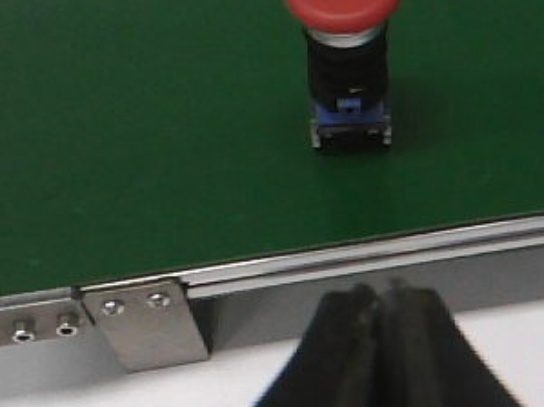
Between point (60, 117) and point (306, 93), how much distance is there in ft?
0.314

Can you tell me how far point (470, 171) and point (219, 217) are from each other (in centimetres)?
9.3

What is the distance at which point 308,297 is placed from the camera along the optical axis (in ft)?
1.261

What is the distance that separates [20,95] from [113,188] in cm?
6.3

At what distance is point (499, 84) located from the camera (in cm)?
34.2

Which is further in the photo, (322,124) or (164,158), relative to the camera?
(164,158)

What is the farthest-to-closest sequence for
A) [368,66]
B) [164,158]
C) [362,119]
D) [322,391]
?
[164,158], [362,119], [368,66], [322,391]

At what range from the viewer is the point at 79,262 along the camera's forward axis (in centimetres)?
32.3

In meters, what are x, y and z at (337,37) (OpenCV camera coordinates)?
(0.020, -0.053, 0.278)

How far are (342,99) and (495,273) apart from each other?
12.0 centimetres

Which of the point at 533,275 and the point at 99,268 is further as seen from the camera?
the point at 533,275

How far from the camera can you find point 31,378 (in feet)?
1.242

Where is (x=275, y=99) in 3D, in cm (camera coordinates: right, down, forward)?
(0.1, -4.1, 35.2)

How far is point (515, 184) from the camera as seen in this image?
1.038 ft

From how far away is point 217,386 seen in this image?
367mm

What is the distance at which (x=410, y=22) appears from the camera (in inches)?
14.36

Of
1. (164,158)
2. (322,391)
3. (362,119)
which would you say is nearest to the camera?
(322,391)

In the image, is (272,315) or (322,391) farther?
(272,315)

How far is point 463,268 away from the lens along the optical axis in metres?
0.380

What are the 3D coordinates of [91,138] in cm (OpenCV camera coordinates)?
(-6.8, -2.5, 35.2)

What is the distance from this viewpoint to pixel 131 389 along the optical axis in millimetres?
371

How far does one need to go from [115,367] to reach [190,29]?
141mm

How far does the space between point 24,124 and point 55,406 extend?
111 millimetres
